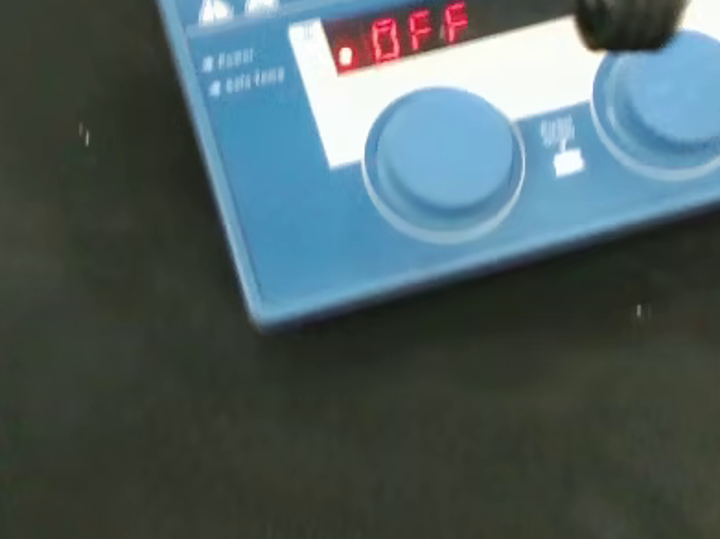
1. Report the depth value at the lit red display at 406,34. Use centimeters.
30.5
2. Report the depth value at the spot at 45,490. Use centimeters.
28.2
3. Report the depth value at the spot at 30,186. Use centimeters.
32.7
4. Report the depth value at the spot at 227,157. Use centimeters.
29.4
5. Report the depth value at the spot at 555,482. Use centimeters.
27.8
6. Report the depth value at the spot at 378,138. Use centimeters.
29.4
